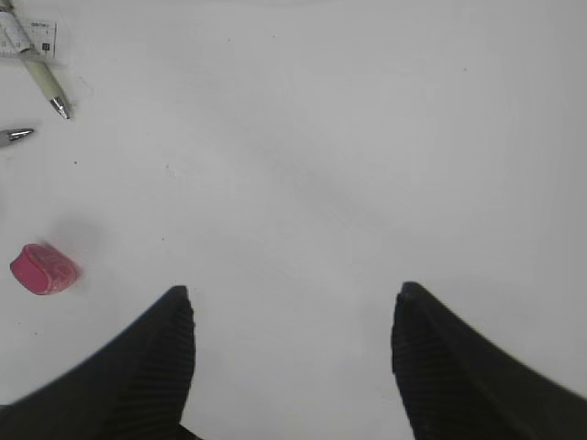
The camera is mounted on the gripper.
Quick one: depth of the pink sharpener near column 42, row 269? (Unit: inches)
The pink sharpener near column 42, row 269 sits about 12.2in away.

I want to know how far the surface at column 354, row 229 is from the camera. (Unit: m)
Around 0.352m.

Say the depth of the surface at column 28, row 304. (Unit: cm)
The surface at column 28, row 304 sits about 34.5cm away.

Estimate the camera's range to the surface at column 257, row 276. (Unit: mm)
351mm or so.

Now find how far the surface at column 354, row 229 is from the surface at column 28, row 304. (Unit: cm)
25.5cm or so.

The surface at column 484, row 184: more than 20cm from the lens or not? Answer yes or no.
Yes

